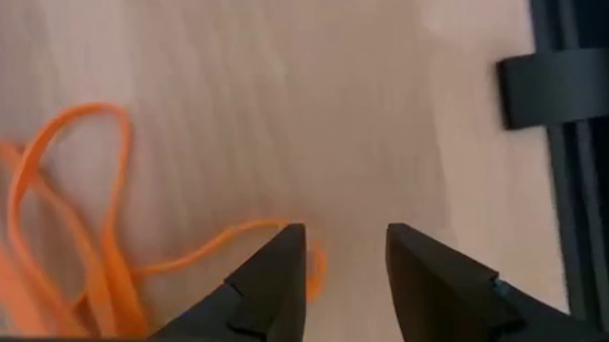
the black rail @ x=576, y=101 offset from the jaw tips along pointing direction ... 5.7 centimeters
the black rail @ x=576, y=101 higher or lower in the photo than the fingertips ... Higher
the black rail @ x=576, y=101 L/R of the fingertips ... Right
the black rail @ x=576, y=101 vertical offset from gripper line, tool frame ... Up by 2.6 centimeters
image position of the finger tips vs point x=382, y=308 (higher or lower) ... Higher
